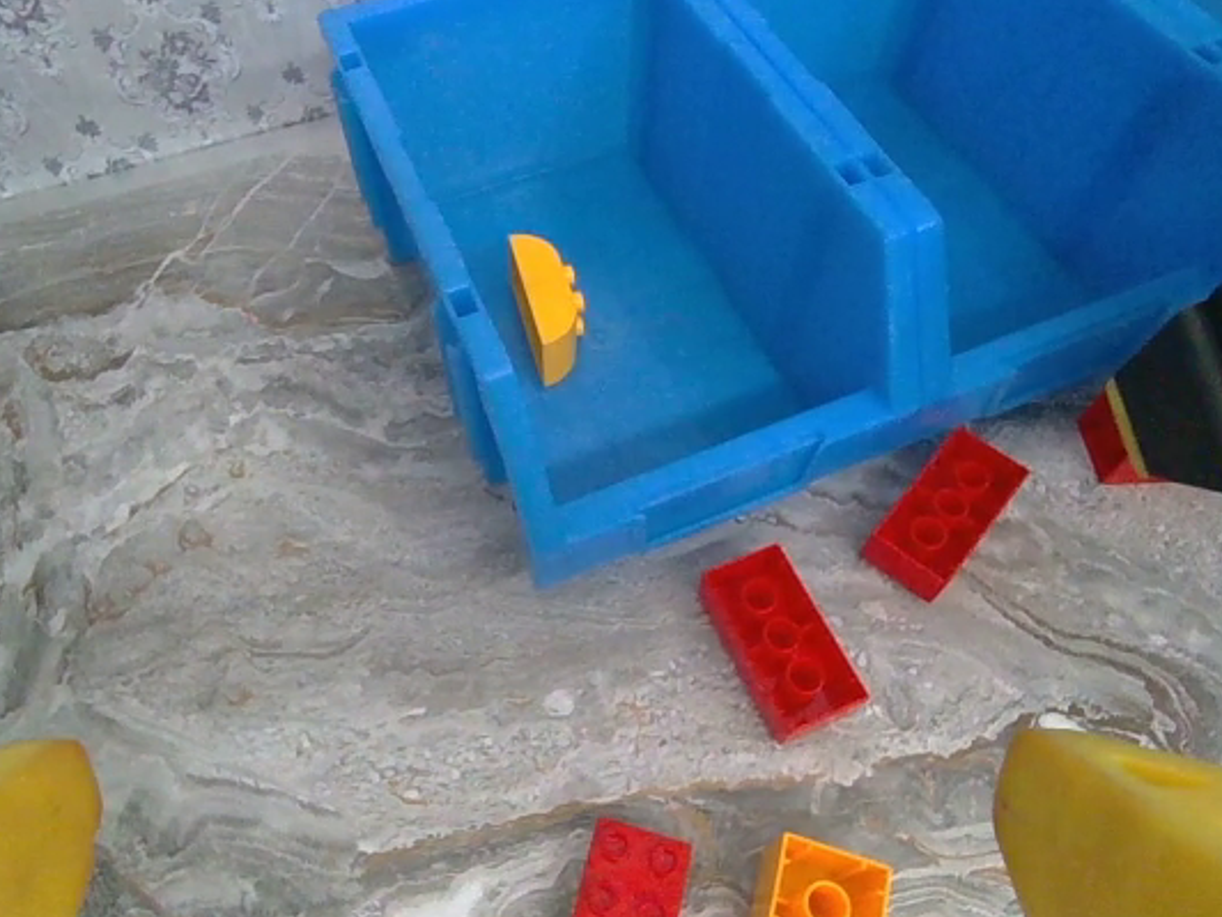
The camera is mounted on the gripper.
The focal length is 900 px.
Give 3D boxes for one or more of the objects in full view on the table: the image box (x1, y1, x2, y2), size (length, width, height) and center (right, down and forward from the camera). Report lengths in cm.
- orange toy brick: [508, 234, 586, 386]; [6.1, 2.6, 3.8]; [-2.8, -6.4, 40.2] cm

